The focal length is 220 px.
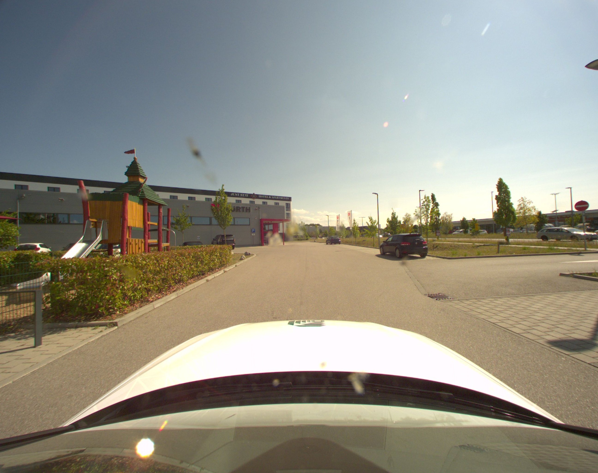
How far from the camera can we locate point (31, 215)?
2532cm

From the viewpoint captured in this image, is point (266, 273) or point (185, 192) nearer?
point (266, 273)

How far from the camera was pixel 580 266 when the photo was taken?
27.3 feet

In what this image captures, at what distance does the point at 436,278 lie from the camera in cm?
728

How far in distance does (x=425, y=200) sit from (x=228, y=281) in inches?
846

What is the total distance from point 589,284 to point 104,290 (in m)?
11.4

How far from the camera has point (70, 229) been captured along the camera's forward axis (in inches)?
955

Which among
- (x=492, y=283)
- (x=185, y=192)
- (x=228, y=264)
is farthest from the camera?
(x=185, y=192)

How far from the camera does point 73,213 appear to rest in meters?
24.5

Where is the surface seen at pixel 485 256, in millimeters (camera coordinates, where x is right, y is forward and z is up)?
(9784, 12041, -1160)

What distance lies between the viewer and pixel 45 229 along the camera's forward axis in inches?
916

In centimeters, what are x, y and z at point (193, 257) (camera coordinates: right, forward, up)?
(-379, 772, -75)

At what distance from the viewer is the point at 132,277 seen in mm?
4690

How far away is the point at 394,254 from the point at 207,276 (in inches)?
494

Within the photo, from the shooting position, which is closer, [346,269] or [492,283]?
[492,283]

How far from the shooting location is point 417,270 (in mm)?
9012

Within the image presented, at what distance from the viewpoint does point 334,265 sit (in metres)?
11.0

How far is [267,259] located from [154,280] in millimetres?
9256

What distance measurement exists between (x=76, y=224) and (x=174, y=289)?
1117 inches

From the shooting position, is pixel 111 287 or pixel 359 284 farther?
pixel 359 284

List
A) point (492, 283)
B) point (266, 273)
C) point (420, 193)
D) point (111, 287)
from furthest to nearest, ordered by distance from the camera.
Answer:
1. point (420, 193)
2. point (266, 273)
3. point (492, 283)
4. point (111, 287)

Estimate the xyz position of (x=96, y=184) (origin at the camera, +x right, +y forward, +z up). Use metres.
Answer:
(-44.10, 47.78, 10.73)

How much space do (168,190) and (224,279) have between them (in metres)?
57.3
